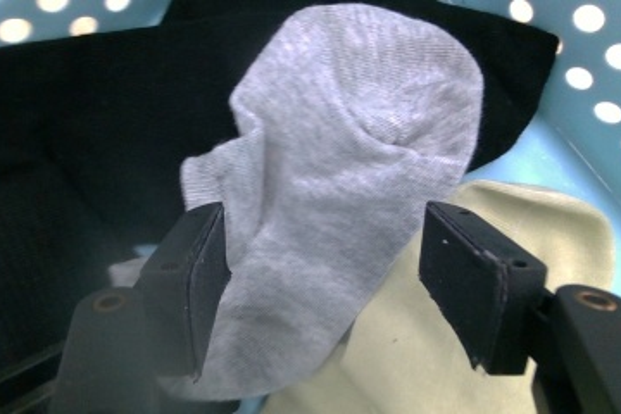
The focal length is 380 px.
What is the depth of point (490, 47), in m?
0.128
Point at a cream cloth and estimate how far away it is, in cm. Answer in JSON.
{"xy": [409, 345], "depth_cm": 13.7}
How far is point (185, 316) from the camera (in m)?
0.070
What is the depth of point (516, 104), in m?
0.132
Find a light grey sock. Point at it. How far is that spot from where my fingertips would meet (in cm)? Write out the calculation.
Where the fingertips would meet: at (320, 228), depth ≈ 11.2 cm
Light grey sock: at (340, 181), depth ≈ 12.0 cm
Ahead = object depth - fingertip depth = 12.0 - 11.2 = 0.8 cm
Right of the fingertips ≈ 0.7 cm
Down from the fingertips ≈ -1.4 cm
Straight-line distance = sqrt(ahead^2 + right^2 + down^2) = sqrt(0.8^2 + 0.7^2 + (-1.4)^2) = 1.8 cm
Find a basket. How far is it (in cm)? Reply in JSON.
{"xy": [616, 104], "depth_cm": 12.1}
